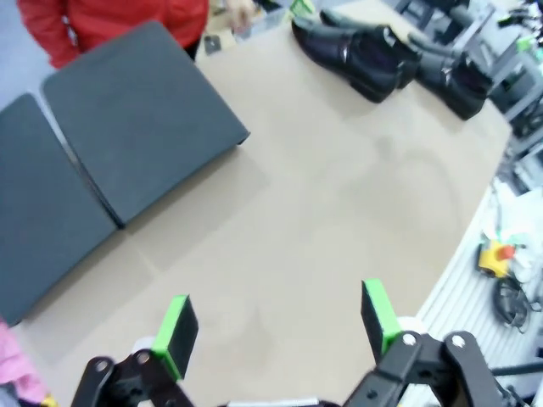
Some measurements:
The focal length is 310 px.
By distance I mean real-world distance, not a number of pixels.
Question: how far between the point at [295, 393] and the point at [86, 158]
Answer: 16.5 inches.

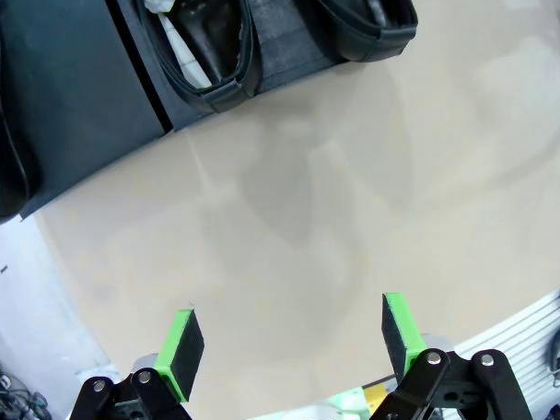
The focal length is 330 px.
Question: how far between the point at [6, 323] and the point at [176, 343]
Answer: 88.6 inches.

